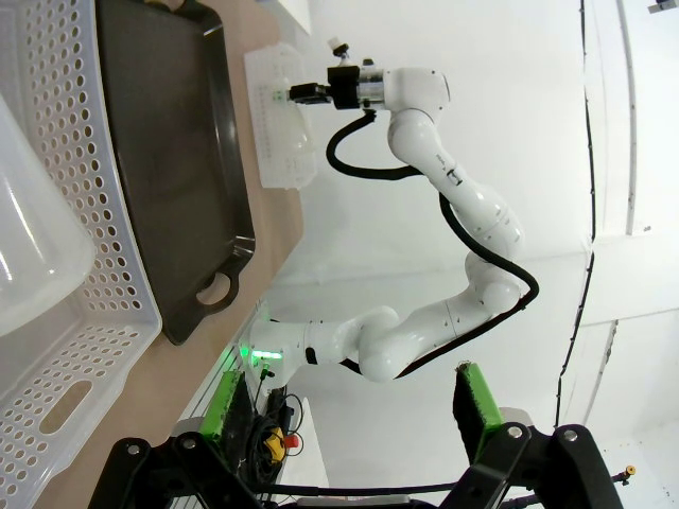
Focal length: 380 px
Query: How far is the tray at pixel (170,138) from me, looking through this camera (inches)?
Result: about 16.1 in
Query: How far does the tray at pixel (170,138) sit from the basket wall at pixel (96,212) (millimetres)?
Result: about 210 mm
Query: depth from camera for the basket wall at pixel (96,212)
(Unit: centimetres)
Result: about 23.1 cm
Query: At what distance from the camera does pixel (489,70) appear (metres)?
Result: about 1.381 m
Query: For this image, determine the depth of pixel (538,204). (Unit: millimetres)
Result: about 1524 mm
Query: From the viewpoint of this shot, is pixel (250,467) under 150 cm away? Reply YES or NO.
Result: YES
